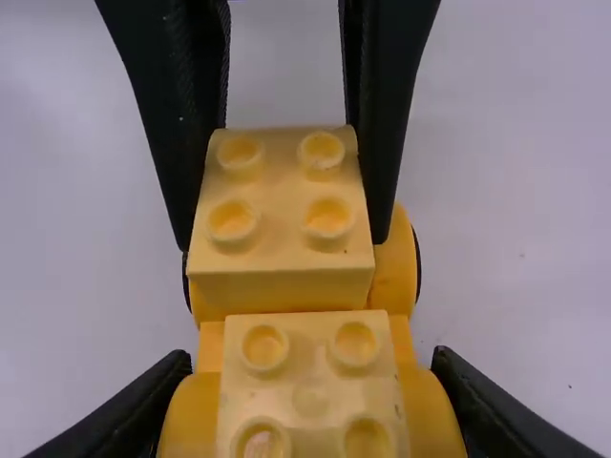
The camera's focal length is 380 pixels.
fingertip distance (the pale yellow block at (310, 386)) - 3.1 centimetres
